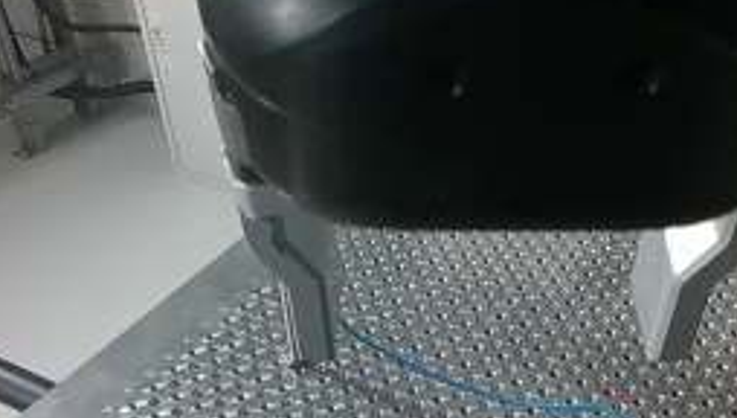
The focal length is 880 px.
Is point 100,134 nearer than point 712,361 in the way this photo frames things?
No

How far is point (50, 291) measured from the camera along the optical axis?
1875 millimetres

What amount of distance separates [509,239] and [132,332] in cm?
31.1

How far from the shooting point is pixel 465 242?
2.426ft

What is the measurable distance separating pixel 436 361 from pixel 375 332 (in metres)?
0.055

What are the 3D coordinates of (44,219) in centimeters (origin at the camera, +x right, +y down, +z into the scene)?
(-74.8, 2.7, 210.7)

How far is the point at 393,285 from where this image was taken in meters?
0.695

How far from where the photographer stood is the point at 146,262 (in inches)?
76.34

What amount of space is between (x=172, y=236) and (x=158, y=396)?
1.444m

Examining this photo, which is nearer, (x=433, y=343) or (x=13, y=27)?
(x=433, y=343)

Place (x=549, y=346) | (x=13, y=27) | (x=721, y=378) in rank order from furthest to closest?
(x=13, y=27) > (x=549, y=346) > (x=721, y=378)

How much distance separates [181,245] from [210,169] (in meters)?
0.241

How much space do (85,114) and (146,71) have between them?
23.3 centimetres

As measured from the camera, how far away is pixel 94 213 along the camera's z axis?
2112 millimetres

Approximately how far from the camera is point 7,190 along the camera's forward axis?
2.224 metres

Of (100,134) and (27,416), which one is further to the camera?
(100,134)

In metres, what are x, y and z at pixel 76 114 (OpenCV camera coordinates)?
(-0.804, -0.257, 2.535)

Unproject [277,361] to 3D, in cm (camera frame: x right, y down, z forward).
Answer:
(-6.5, 10.9, 62.9)

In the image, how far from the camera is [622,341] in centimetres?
62.6

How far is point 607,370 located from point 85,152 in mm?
1993

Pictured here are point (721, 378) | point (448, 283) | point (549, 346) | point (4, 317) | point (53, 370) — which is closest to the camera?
point (721, 378)

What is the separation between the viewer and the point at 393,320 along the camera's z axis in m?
0.660

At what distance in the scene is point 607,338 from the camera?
62.9 centimetres
